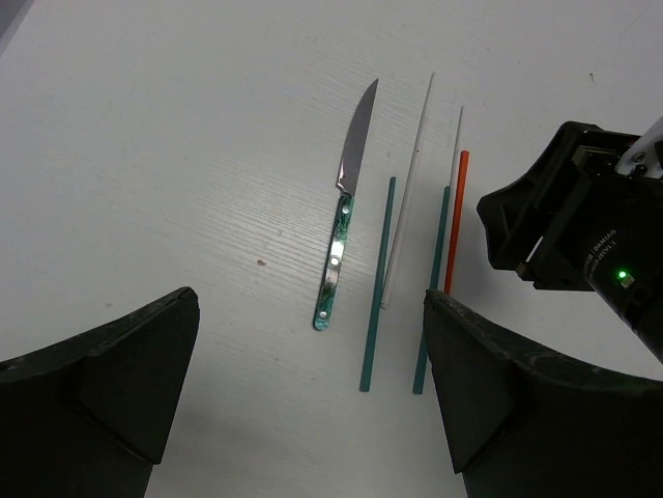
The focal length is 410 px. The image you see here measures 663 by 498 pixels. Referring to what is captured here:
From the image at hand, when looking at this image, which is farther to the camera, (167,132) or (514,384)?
(167,132)

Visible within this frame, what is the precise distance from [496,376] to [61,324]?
318 mm

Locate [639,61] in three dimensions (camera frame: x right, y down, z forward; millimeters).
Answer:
(353, -213, 450)

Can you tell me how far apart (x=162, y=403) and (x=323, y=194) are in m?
0.26

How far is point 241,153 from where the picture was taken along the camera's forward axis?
0.34 m

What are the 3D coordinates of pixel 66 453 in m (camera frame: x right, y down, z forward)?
(-0.048, 0.038, 0.075)

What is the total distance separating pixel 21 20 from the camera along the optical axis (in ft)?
1.07

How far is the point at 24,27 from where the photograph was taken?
0.33 metres

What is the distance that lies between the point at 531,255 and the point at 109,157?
0.32 metres

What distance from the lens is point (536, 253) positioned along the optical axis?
24.2 cm

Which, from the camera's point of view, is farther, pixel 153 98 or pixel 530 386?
pixel 153 98

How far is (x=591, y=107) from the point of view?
0.43 m

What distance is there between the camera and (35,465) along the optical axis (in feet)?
0.23

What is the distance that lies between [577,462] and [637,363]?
17.15 inches

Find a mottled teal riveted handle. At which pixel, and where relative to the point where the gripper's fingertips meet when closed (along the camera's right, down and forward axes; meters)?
[347, 197], offset (0.026, -0.065, 0.204)

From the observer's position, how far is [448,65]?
398mm

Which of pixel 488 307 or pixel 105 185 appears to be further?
pixel 488 307

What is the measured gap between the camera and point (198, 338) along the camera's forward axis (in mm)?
318
